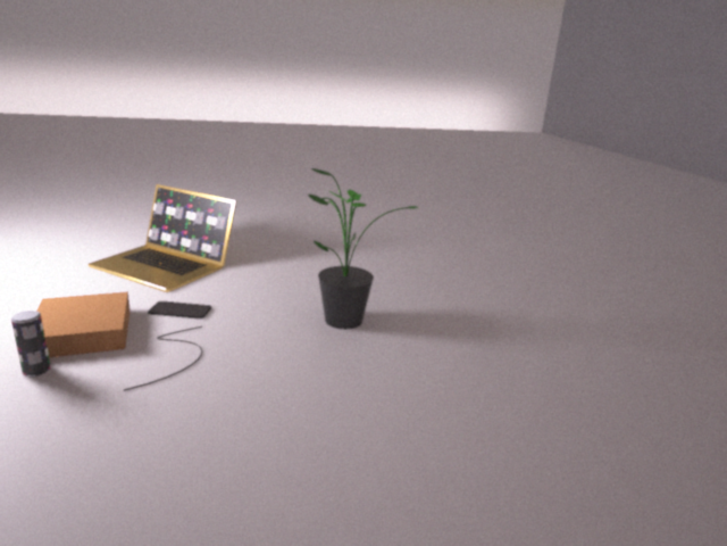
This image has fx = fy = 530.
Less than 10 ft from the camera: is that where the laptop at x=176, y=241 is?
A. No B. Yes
B.
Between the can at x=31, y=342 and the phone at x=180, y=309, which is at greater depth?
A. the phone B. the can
A.
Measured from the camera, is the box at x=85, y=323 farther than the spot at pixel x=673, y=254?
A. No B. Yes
A.
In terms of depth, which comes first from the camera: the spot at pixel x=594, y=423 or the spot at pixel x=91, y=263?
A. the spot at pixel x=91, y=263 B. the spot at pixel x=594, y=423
B.
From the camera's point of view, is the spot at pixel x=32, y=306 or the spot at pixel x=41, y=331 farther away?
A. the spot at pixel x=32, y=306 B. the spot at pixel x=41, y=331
A.
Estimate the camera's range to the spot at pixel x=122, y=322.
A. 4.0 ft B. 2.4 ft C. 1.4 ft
A.
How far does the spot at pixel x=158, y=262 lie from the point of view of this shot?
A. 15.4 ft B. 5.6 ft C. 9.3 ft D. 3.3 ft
B.
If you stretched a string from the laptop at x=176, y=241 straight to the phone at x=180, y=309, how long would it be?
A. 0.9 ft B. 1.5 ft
B.
